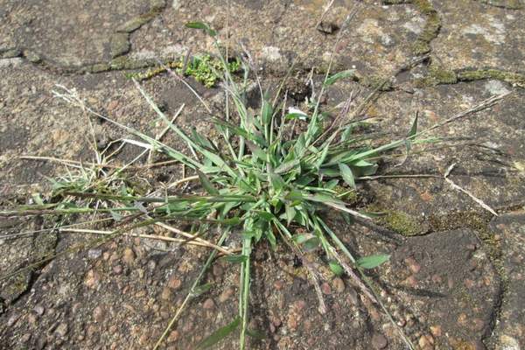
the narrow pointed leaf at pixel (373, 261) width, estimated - 8 millimeters
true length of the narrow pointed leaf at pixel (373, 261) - 21 millimeters
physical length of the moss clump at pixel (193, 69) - 96 millimeters
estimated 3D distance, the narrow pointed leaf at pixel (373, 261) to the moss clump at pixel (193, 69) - 247 millimeters
